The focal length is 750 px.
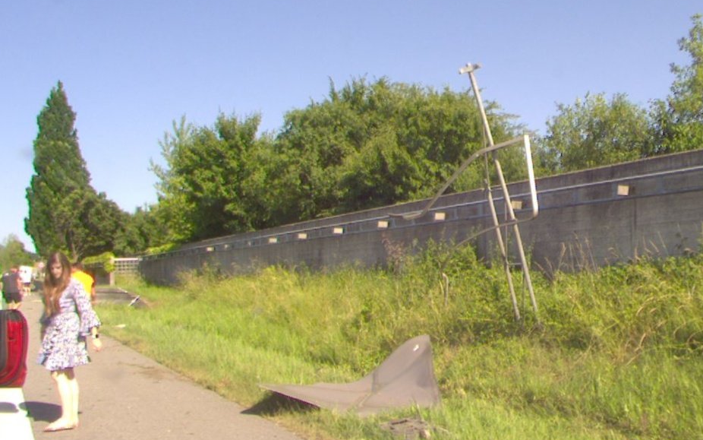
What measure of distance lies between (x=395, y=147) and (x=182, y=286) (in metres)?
17.2

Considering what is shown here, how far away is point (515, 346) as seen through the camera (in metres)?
9.49

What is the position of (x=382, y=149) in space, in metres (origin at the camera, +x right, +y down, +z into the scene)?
(0.82, -1.73, 19.33)

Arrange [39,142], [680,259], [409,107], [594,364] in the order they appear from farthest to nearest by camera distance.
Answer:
[39,142], [409,107], [680,259], [594,364]

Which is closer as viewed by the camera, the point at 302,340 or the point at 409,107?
the point at 302,340

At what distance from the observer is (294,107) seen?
2408 cm

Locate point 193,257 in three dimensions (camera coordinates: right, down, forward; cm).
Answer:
(-667, 163, 3402)

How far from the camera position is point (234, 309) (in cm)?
2167

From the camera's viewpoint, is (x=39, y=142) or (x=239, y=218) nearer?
(x=239, y=218)

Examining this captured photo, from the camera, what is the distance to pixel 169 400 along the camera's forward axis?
924 cm

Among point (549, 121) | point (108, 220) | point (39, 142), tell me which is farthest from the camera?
point (39, 142)

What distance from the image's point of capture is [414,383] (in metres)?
9.60

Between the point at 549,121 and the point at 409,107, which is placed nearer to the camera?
the point at 549,121

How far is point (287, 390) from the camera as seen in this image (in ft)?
27.9

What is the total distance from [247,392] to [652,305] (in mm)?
4988

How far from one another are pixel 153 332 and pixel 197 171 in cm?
1365

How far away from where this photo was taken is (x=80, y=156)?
6233cm

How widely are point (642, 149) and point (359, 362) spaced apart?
567 centimetres

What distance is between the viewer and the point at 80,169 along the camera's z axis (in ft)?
204

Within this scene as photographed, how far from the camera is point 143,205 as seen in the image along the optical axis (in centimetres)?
5490

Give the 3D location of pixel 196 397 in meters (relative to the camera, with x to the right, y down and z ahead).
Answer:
(-1.85, 2.08, 9.45)

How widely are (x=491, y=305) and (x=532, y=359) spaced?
1996mm

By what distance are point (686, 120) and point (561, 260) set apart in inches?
121
